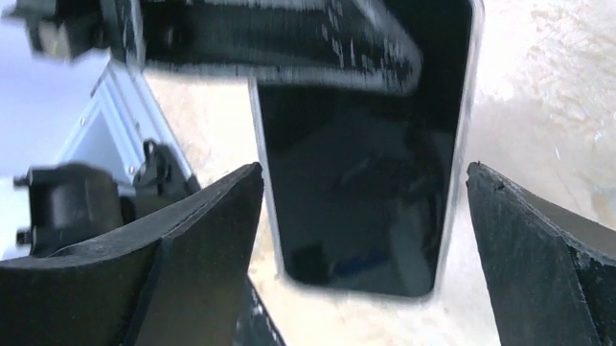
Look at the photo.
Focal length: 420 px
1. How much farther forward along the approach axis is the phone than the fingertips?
Measured along the approach axis, the fingertips are short of the phone by 1.1 centimetres.
